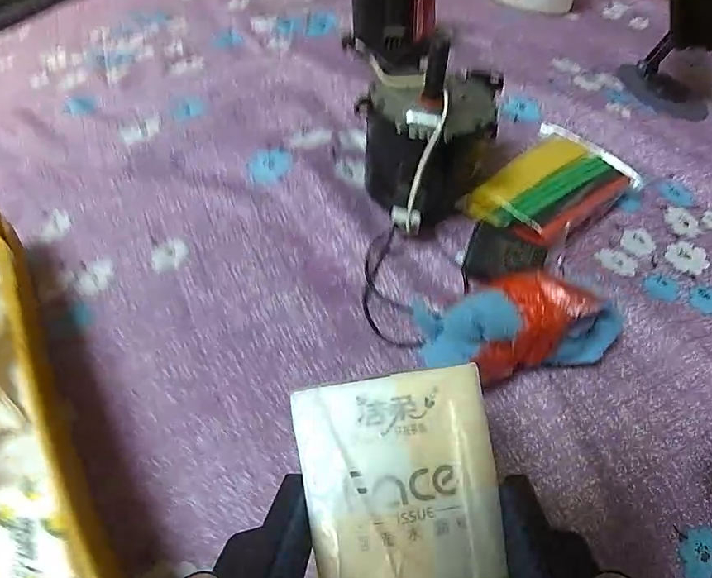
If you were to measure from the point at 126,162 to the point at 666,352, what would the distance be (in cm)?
30.4

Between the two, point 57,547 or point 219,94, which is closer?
point 57,547

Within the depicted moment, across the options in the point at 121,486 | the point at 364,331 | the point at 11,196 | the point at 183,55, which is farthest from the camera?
the point at 183,55

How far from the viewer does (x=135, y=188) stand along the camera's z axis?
0.855 ft

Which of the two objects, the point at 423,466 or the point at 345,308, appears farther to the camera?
the point at 345,308

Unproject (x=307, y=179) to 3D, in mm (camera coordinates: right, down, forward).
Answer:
(-25, -56, 254)

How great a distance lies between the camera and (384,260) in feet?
0.732

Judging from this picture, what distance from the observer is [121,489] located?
0.164 metres

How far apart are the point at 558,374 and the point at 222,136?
221 millimetres

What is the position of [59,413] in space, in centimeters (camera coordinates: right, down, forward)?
(-11.4, 4.3, 16.6)

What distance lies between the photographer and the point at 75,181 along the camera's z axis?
0.885ft

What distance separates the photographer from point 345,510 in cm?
10.3

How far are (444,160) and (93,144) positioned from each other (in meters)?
0.228

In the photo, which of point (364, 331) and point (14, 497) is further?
point (364, 331)

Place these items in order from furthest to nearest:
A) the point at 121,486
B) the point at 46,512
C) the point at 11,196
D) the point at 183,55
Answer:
the point at 183,55, the point at 11,196, the point at 121,486, the point at 46,512

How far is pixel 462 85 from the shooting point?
0.736 feet

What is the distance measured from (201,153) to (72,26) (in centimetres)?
36.2

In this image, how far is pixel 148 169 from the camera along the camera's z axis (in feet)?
0.882

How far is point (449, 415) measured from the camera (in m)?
0.113

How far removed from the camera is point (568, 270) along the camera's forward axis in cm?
22.0

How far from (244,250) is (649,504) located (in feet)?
0.662

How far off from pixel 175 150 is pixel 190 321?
4.81 inches

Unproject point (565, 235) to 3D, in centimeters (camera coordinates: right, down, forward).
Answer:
(9.4, -2.6, 21.7)
